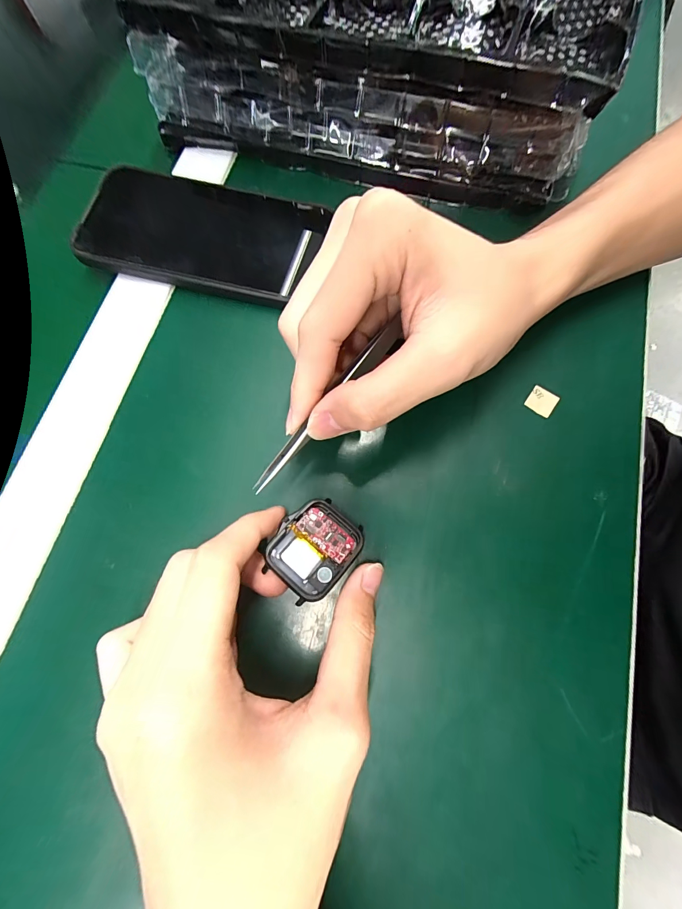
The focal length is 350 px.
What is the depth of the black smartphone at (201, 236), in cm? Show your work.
Edge pixels: (85, 213), (312, 261)
Real size across the view ≈ 14.8 cm
Apparent size = sqrt((312 - 85)^2 + (261 - 213)^2) = 232 px
Depth = focal length * real size / apparent size = 350 * 14.8 / 232 = 22.3 cm
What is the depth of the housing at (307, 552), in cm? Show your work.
Edge pixels: (362, 530), (296, 605)
Real size across the view ≈ 5.1 cm
Apparent size = sqrt((362 - 296)^2 + (605 - 530)^2) = 100 px
Depth = focal length * real size / apparent size = 350 * 5.1 / 100 = 17.8 cm
